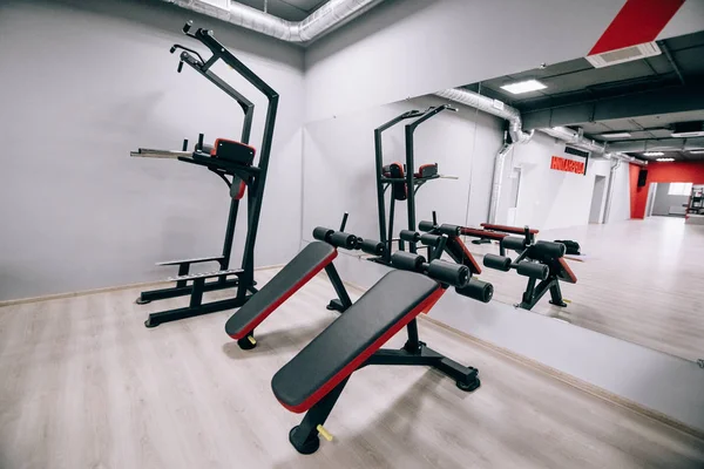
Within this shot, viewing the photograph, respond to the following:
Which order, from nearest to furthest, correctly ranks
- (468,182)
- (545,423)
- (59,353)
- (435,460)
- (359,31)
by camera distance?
(435,460), (545,423), (59,353), (468,182), (359,31)

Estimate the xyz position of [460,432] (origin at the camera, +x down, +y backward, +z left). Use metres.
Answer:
(0.99, -1.52, -0.54)

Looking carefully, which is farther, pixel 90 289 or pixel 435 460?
pixel 90 289

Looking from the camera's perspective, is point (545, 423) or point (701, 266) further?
point (701, 266)

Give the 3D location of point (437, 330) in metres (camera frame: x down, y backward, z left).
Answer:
(0.83, -2.64, -0.74)

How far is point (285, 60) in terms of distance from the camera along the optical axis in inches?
162

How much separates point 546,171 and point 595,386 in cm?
179

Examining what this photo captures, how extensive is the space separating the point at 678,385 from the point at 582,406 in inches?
18.5

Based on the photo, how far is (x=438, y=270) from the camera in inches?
62.1

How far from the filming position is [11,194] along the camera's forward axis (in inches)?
105

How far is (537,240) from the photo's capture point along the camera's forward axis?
92.5 inches

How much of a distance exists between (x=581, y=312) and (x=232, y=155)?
3.03 m

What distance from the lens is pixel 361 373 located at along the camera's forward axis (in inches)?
78.4

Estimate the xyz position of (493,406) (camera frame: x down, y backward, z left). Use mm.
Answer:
(974, -1721, -801)

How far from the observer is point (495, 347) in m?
2.34

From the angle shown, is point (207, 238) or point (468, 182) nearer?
point (468, 182)

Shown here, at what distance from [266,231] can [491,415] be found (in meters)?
3.42

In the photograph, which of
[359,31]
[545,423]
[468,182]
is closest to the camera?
[545,423]

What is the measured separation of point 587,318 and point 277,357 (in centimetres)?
228

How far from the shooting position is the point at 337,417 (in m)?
1.60

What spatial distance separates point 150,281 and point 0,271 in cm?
114

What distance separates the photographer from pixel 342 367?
1.36m

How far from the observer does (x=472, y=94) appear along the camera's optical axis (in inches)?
100
